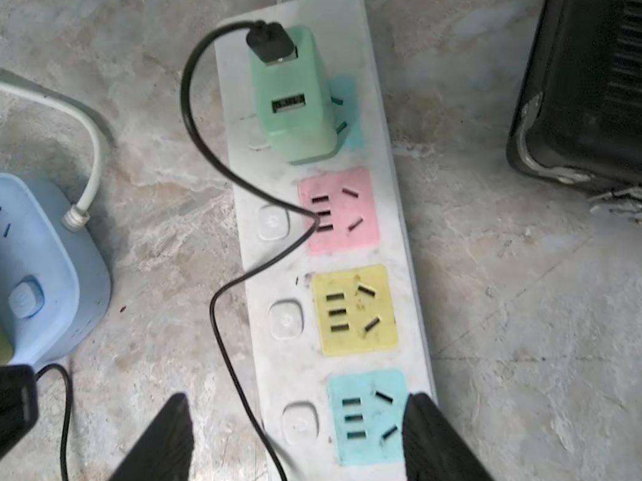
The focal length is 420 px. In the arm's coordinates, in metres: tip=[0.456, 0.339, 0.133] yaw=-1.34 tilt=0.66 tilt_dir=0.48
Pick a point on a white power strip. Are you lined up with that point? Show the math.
White power strip: at (339, 367)
Going straight down, the gripper lands at: (330, 343)
Error right in the image ≈ 0.004 m
Error up in the image ≈ -0.009 m
Image right, in the arm's axes = (cos(yaw), sin(yaw)) = (cos(-1.34), sin(-1.34)) = (0.229, -0.973)
Image up, in the arm's axes = (-sin(yaw), cos(yaw)) = (0.973, 0.229)
Move = error right × image right + error up × image up = 0.004 × (0.229, -0.973) + (-0.009) × (0.973, 0.229) = (-0.008, -0.006) m
Goal = tip + move = (0.456, 0.339) + (-0.008, -0.006) = (0.448, 0.333) m
Length of the move = √((-0.008)² + (-0.006)²) = 0.010 m
Lined up (within 0.02 m)? 0.010 < 0.02, so yes
